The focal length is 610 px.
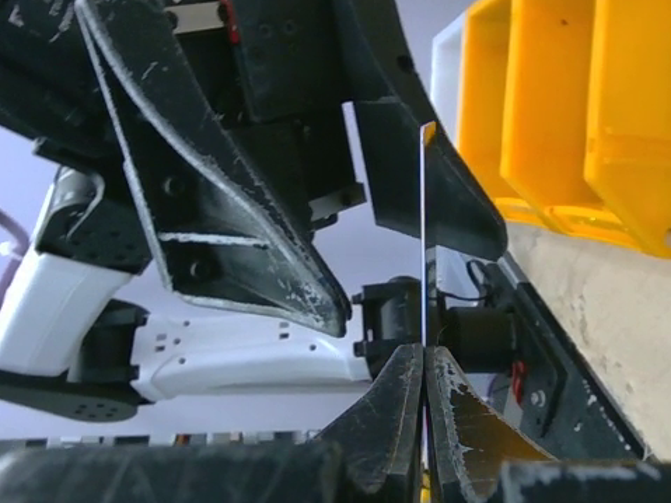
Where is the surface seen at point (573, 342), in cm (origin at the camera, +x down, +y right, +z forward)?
(7.3, 19.0, 46.3)

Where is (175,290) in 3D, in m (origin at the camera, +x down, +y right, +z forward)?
(0.013, -0.052, 0.215)

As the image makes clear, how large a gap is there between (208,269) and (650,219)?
0.736 ft

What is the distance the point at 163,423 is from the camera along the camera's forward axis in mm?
789

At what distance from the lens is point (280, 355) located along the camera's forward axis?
0.517 metres

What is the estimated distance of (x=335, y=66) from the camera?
9.26 inches

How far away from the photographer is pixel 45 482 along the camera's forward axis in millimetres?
35

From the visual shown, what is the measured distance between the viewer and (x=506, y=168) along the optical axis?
0.397 metres

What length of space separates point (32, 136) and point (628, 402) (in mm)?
371

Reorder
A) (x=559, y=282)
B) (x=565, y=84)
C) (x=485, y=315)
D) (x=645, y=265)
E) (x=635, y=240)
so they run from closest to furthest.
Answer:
(x=635, y=240) → (x=645, y=265) → (x=565, y=84) → (x=559, y=282) → (x=485, y=315)

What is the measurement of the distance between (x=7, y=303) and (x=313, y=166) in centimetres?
29.0

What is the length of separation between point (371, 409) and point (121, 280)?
32.7 centimetres

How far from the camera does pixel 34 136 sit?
29.4 cm

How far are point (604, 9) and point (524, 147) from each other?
0.411 ft

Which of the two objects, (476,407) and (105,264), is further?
(105,264)

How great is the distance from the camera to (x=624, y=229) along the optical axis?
31.8 cm

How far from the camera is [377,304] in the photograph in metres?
0.527

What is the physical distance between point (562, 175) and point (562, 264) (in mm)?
113

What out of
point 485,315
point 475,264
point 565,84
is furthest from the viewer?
point 475,264

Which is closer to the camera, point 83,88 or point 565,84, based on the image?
point 83,88

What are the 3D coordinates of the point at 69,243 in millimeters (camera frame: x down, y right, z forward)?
(-4, -142, 355)

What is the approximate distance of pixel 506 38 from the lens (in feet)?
1.622

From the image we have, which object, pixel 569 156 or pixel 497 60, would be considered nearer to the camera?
pixel 569 156
